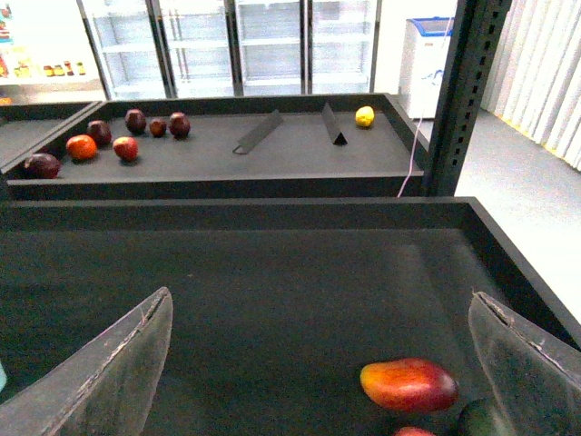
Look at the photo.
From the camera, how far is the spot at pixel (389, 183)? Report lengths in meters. 0.904 meters
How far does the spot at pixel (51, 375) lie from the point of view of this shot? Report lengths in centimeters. 6.5 centimeters
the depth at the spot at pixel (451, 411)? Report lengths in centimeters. 47.5 centimeters
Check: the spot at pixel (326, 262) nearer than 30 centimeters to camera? no
